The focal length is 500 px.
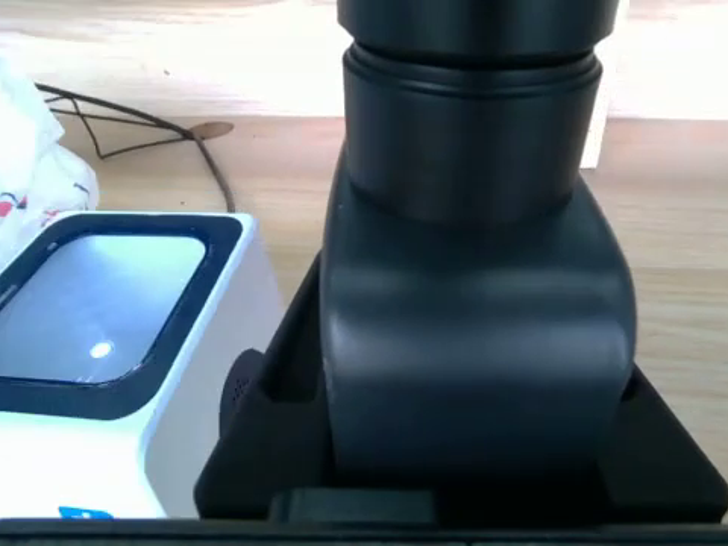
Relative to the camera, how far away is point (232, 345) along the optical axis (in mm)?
177

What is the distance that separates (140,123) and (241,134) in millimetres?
113

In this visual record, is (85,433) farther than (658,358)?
No

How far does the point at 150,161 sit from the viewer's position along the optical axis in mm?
445

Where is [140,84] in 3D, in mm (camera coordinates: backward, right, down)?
(-472, -204, -173)

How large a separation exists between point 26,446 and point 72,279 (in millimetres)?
71

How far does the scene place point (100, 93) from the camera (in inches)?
19.26

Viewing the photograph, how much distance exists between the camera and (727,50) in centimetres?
36.6

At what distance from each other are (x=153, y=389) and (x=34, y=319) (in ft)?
0.226

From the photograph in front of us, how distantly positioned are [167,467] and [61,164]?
0.262m

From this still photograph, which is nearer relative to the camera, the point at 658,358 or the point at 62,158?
the point at 658,358

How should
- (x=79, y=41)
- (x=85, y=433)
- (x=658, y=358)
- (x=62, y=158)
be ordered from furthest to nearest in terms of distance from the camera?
(x=79, y=41) → (x=62, y=158) → (x=658, y=358) → (x=85, y=433)

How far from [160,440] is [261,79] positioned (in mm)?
364

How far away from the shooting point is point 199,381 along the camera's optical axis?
0.521 ft

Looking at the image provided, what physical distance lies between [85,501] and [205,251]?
0.285ft

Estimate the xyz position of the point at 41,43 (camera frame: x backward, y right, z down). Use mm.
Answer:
(-473, -291, -209)

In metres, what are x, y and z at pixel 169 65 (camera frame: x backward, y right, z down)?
(-0.454, -0.171, -0.184)

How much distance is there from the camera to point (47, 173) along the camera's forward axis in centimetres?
31.1

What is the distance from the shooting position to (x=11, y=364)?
16.7 cm

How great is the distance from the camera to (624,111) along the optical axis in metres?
0.406

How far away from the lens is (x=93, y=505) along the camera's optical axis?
0.483 ft

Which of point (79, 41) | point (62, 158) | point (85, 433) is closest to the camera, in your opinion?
point (85, 433)

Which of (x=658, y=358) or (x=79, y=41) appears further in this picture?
(x=79, y=41)
